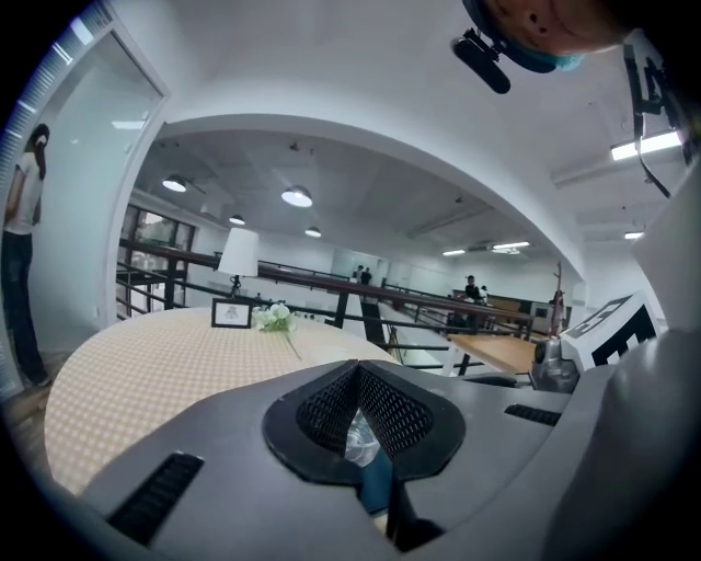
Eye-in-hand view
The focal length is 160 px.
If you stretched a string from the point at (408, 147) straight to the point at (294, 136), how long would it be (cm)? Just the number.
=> 216.2
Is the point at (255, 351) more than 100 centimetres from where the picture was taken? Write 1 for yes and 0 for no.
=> 0
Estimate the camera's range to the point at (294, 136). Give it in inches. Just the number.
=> 83.0
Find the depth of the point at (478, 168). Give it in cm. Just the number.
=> 120.4
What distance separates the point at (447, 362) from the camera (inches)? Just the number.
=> 41.5
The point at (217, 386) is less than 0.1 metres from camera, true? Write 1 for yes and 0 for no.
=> 0
